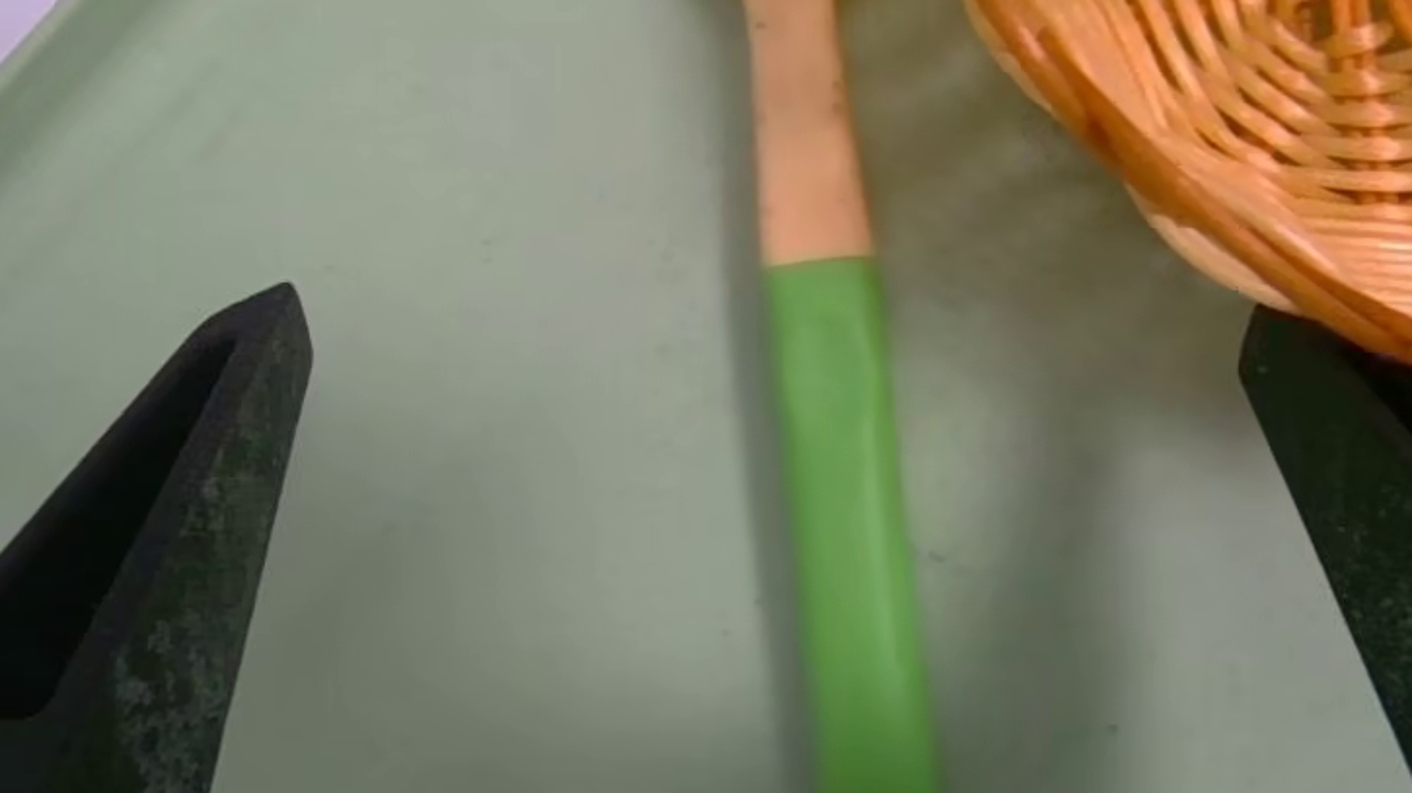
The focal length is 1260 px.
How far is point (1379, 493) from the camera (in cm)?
9.8
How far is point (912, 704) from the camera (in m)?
0.15
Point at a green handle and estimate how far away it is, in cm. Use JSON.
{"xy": [854, 562], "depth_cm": 14.8}
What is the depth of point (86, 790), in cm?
7.4
